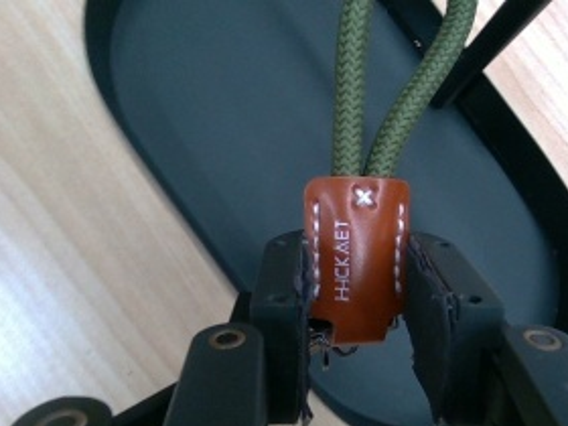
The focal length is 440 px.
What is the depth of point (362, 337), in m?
0.103
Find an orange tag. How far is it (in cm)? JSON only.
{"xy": [358, 207], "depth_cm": 9.8}
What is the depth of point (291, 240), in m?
0.102
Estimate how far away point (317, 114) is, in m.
0.231
